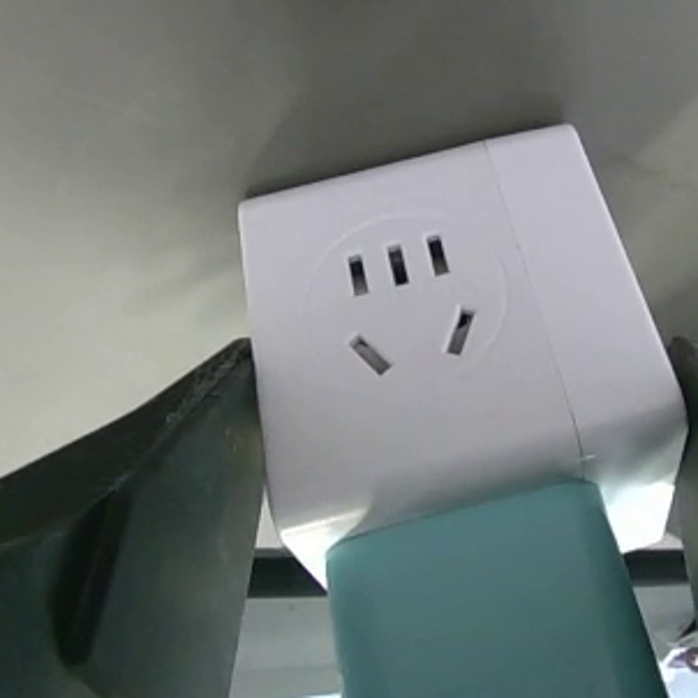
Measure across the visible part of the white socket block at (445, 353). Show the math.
Real size: about 5.6 cm
Edge pixels: (258, 375), (655, 330)
Size in pixels = sqrt((655 - 258)^2 + (375 - 330)^2) = 400 px
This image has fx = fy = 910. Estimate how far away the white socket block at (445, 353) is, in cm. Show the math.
Distance from the camera = focal length * real size / size in pixels = 910 * 5.6 / 400 = 12.7 cm
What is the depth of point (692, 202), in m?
0.189
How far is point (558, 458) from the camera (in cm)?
11.8
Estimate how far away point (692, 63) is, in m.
0.155
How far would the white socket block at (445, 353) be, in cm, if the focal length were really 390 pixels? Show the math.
Distance from the camera = focal length * real size / size in pixels = 390 * 5.6 / 400 = 5.5 cm
